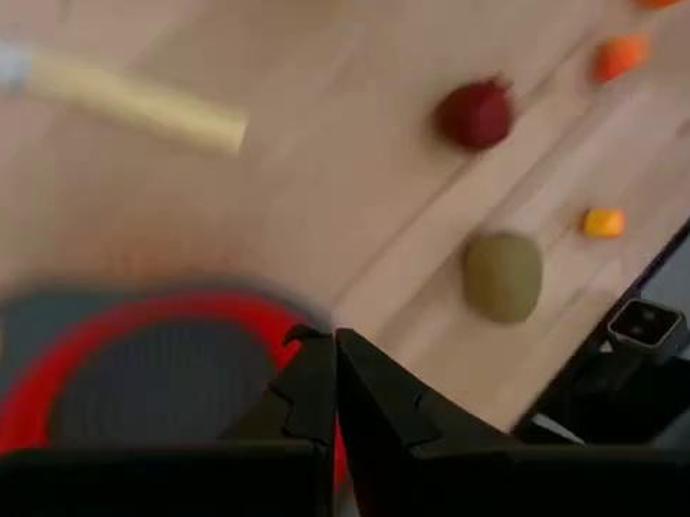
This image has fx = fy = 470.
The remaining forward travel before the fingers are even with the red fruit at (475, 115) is 207 mm.
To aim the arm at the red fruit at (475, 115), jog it 106 mm to the right and 43 mm up.
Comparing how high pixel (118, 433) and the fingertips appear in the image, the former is lower.
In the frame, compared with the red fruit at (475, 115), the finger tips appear lower.
